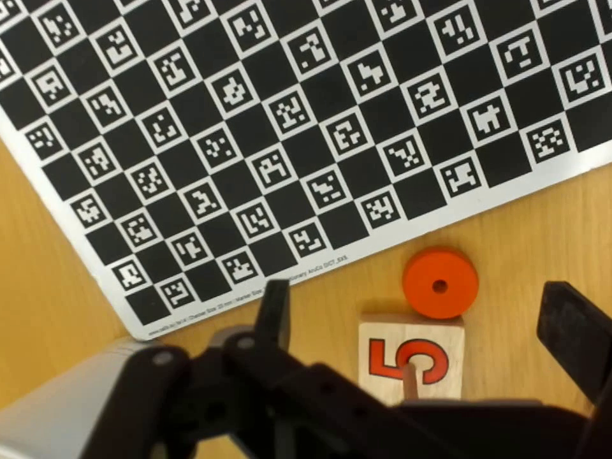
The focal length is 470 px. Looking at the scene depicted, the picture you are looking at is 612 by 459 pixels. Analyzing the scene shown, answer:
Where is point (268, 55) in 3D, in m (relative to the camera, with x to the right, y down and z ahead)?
(-0.016, -0.077, 0.210)

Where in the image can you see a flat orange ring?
[440, 269]

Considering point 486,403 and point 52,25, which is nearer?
point 486,403

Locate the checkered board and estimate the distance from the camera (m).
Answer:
[301,133], 0.219 m

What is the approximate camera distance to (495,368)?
244mm

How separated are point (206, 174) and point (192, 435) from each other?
14.3 cm

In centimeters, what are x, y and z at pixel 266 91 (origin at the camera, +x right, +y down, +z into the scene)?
(-1.8, -6.3, 21.5)

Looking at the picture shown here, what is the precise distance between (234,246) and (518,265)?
0.143m

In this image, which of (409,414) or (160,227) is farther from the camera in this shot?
(160,227)

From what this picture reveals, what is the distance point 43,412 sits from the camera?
0.203 metres

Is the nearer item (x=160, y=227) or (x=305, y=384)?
(x=305, y=384)

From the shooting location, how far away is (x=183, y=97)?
8.73 inches

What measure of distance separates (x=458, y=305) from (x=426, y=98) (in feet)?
0.330

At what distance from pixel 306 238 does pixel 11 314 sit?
194 mm

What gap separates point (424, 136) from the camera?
0.689ft

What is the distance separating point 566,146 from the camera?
0.661 ft

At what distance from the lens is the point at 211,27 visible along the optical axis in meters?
0.209

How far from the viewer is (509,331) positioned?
23.7cm

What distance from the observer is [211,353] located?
0.393 feet
